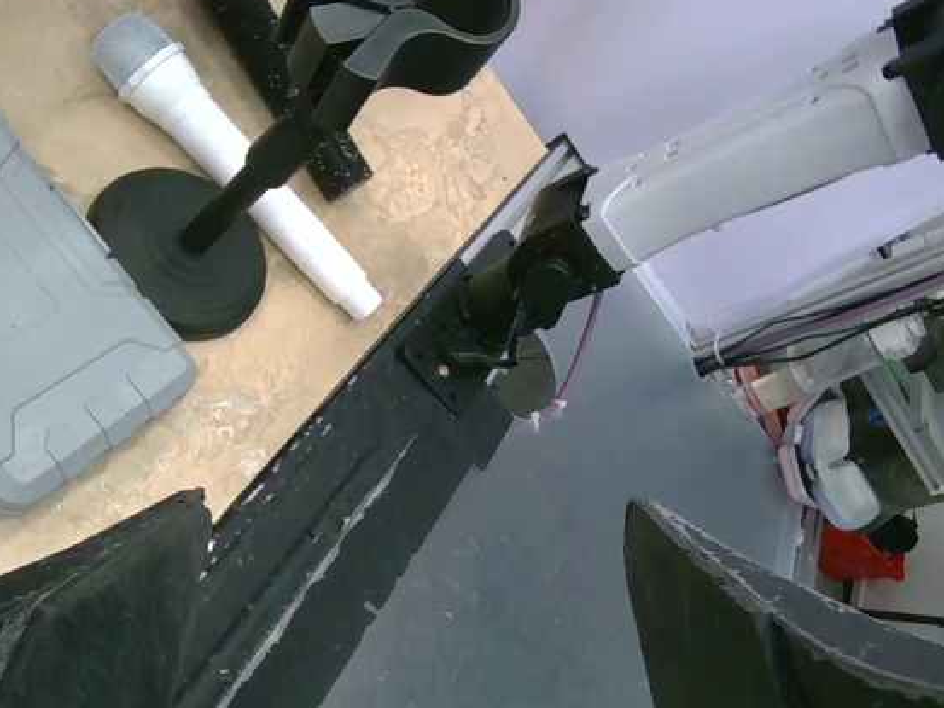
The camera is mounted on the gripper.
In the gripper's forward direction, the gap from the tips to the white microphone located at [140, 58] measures 0.34 m.
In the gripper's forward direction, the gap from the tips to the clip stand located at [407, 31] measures 0.20 m.
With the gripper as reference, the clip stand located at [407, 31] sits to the left.
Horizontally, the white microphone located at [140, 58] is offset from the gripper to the left.
